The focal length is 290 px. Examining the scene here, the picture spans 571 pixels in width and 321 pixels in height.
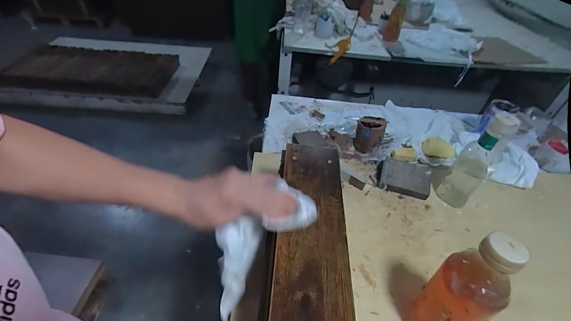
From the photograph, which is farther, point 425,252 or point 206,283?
point 206,283

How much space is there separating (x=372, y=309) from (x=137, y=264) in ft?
3.986

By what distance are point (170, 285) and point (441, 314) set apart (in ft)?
3.955

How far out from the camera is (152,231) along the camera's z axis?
1.435 metres

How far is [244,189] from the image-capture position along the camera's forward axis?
35.0 cm

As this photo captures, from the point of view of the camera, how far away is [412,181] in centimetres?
60.8

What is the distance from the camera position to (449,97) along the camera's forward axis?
1.707 metres

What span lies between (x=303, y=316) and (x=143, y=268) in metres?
1.263

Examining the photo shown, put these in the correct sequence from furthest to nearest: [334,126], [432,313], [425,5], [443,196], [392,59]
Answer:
1. [425,5]
2. [392,59]
3. [334,126]
4. [443,196]
5. [432,313]

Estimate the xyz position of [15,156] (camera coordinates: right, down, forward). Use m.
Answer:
(-0.277, -0.004, 0.300)

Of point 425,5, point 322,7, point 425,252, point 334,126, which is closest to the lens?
point 425,252

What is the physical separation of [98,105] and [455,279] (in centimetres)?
254.0

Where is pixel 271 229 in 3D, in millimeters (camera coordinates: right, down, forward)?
(-17, 83, 350)

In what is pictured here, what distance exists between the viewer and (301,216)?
0.366 meters

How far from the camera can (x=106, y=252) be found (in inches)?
52.09

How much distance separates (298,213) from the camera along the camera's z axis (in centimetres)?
36.6

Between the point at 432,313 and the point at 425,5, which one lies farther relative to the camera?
the point at 425,5

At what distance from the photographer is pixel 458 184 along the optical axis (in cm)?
57.2

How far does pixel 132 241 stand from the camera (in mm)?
1386

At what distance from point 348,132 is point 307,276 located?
0.518 metres

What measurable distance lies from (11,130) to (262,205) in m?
0.274

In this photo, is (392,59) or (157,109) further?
(157,109)

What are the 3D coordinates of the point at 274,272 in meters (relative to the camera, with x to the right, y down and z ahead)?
(-0.012, 0.121, 0.317)
